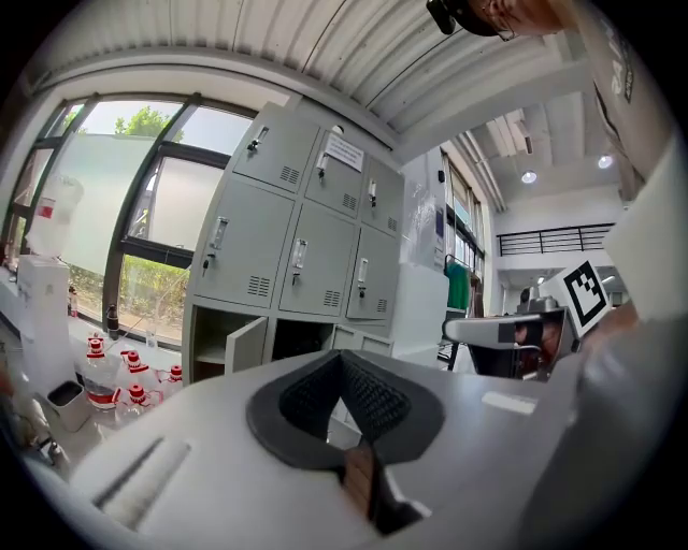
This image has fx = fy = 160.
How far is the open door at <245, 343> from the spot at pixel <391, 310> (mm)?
around 721 mm
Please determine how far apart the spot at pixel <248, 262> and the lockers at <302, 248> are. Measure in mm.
around 203 mm
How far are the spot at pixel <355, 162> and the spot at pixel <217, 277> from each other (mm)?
around 818 mm
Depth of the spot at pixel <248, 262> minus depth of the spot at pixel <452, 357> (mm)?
around -957 mm
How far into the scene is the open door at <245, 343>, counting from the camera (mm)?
around 348 mm
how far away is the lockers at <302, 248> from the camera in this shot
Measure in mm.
around 610 mm
